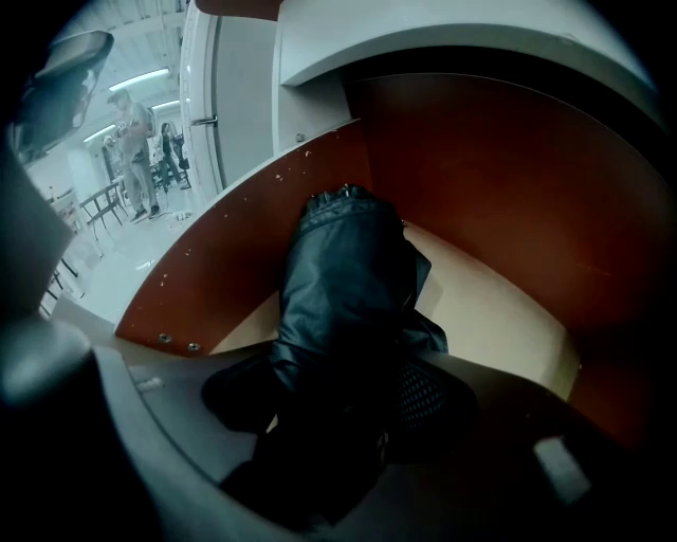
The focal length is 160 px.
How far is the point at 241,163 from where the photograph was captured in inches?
13.50

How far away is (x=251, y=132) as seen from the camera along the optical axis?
31.1cm

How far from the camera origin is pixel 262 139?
341 mm

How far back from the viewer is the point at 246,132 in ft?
0.997

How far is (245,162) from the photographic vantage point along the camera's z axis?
13.73 inches

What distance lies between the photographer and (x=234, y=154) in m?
0.315
